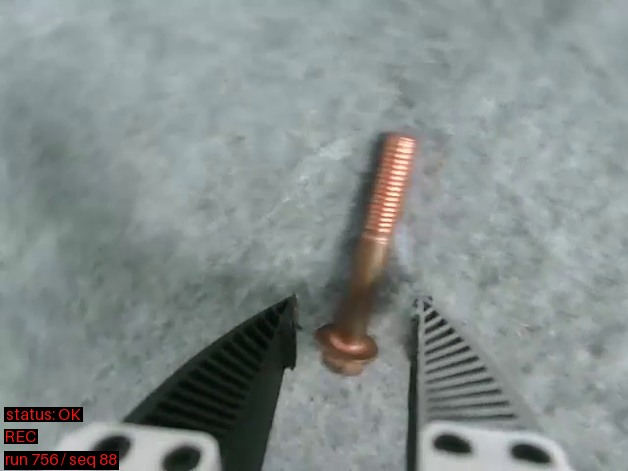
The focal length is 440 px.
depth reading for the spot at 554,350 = 6 in
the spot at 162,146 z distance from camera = 6 in
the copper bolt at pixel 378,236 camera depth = 5 in
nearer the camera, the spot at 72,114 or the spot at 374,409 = The spot at 72,114
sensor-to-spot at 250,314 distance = 6 in
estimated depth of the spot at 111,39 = 5 in
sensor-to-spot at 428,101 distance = 5 in
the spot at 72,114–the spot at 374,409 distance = 6 in
